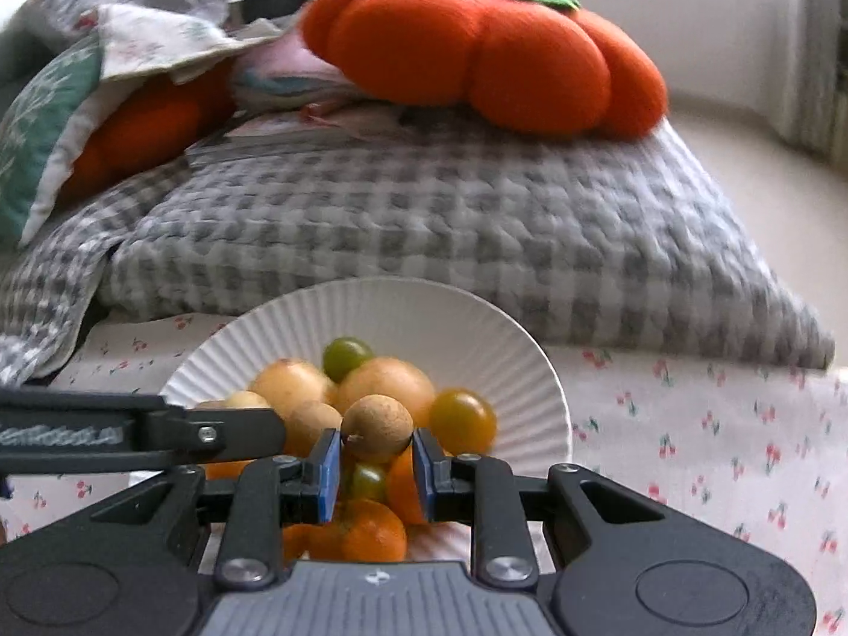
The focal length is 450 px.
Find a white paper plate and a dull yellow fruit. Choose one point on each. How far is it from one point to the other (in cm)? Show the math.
White paper plate: pixel (461, 340), depth ≈ 23.4 cm
Dull yellow fruit: pixel (377, 424), depth ≈ 13.6 cm
Offset across the image ≈ 5.1 cm
Depth offset = 23.4 - 13.6 = 9.8 cm
Straight-line distance = √(offset across the image² + depth offset²) = √(5.1² + 9.8²) = 11.0 cm
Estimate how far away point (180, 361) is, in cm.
30.8
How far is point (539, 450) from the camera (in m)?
0.172
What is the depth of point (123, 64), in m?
0.387
